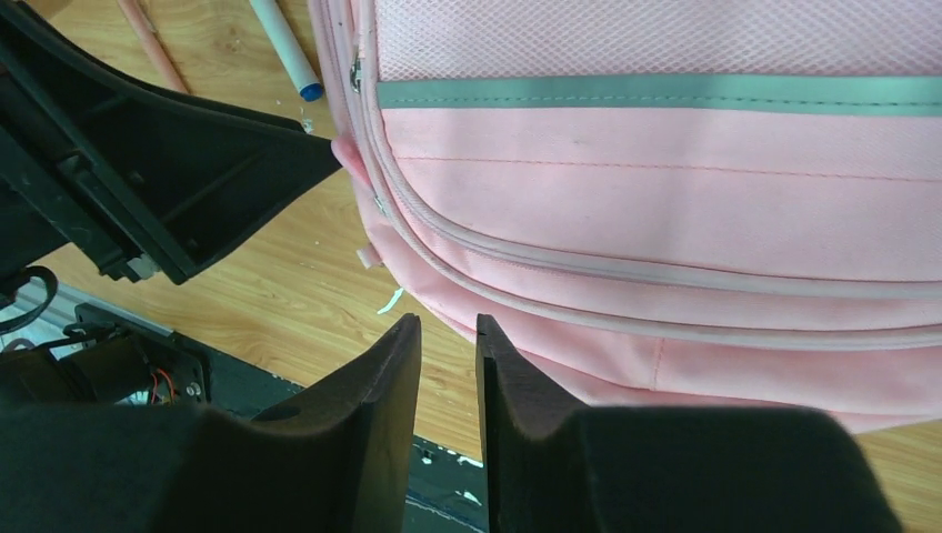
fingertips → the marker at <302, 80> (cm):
23
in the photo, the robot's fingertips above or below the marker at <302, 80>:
below
